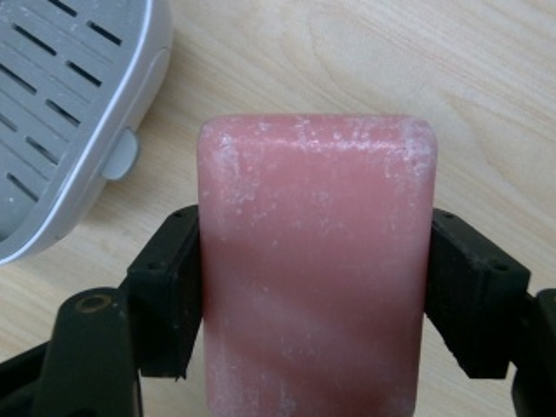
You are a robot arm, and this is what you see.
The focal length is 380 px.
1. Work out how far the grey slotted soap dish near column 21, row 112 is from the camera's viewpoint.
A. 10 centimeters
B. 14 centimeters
B.
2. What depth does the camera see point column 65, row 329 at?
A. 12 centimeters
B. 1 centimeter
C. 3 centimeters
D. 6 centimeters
D.
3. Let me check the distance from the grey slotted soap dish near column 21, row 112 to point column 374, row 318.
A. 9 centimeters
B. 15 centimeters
B.
